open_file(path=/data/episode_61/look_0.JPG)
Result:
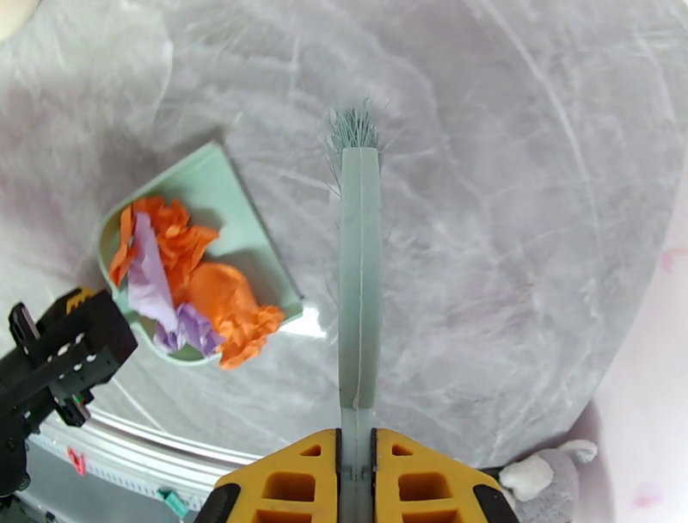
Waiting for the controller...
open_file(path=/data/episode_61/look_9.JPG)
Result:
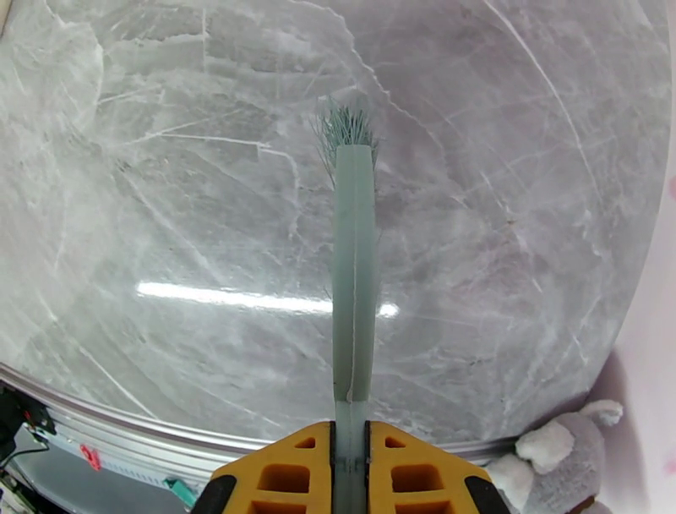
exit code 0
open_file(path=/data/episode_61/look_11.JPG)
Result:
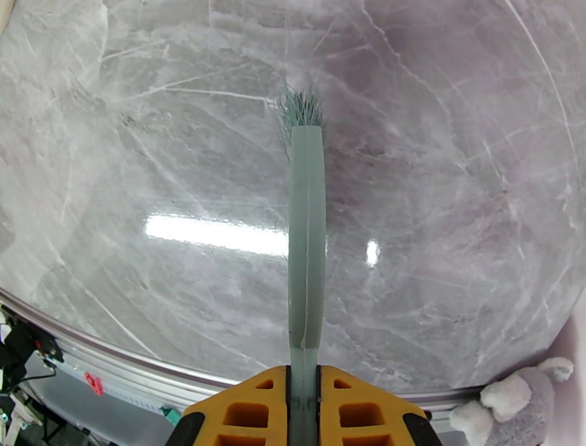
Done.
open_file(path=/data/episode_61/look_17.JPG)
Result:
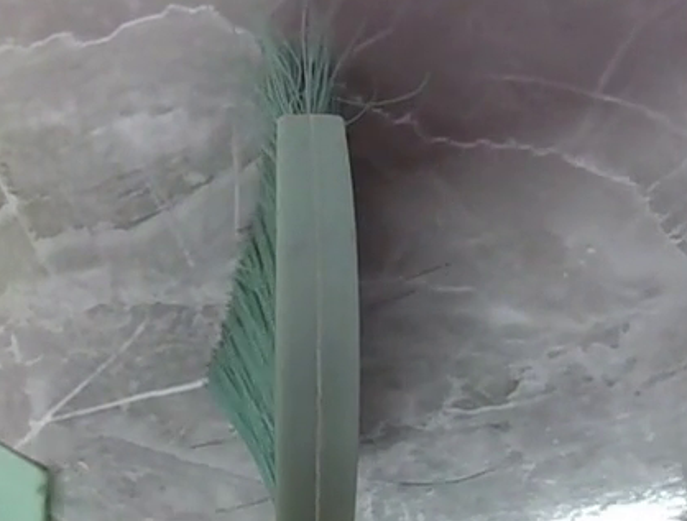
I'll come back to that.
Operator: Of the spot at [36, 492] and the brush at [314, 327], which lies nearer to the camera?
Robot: The brush at [314, 327].
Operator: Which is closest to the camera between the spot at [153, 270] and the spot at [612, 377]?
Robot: The spot at [612, 377], I think.
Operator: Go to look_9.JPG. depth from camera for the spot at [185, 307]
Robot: Approximately 10.7 inches.
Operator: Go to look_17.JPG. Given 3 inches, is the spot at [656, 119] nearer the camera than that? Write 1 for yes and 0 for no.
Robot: 0
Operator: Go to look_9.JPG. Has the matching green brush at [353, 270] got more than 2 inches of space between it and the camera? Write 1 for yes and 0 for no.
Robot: 1
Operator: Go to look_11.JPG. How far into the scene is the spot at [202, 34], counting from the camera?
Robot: Around 6.8 inches.
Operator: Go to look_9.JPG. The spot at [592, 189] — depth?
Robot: Depth: 9.7 inches.
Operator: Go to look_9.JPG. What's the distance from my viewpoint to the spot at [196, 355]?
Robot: Roughly 11.5 inches from the viewpoint.
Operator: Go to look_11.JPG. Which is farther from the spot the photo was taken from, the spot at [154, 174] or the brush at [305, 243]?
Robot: It's the spot at [154, 174].
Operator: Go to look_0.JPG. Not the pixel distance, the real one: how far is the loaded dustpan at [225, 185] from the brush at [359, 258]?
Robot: 7.8 inches or so.
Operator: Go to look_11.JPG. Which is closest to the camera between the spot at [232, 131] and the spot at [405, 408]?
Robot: Pretty sure it's the spot at [405, 408].
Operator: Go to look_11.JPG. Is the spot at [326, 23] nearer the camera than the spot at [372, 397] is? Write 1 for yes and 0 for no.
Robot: 0
